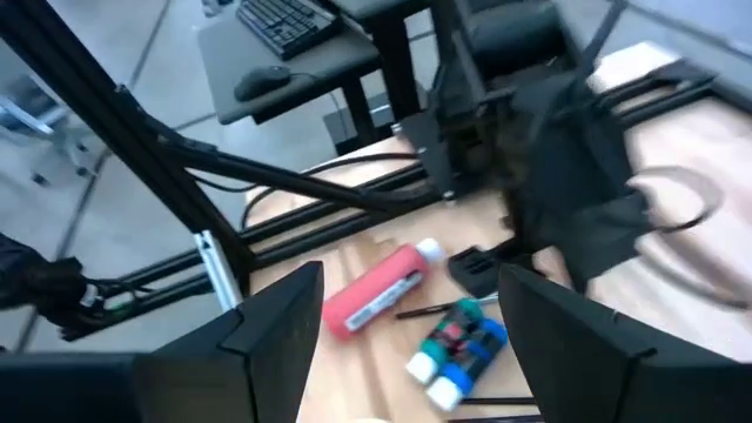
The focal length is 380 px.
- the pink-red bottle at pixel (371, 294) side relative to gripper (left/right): left
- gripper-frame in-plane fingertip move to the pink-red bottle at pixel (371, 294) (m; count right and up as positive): (-0.02, -0.18)
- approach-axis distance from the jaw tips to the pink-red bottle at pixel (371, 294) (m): 0.28
